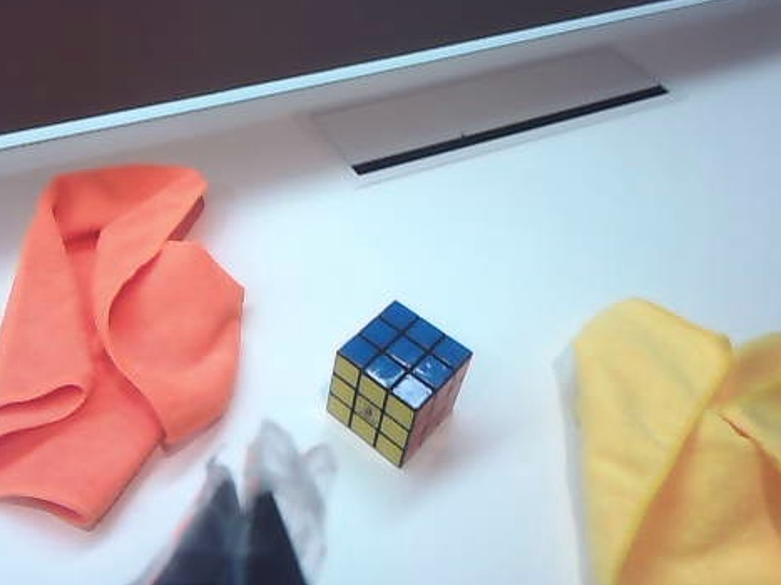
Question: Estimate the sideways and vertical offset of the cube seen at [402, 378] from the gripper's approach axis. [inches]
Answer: To line the gripper up with the cube seen at [402, 378] in its own frame, it should move 2.2 in to the right and 8.1 in down.

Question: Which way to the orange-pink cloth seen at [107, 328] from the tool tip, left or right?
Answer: Easy: left.

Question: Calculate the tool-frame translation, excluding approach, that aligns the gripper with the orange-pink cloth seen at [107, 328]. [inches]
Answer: Move the gripper 4.5 in to the left and 7.7 in down.

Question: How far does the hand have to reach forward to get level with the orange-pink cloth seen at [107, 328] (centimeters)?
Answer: 29.0 cm or so.

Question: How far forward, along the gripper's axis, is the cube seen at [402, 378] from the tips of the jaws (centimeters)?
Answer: About 25.7 cm along the axis.

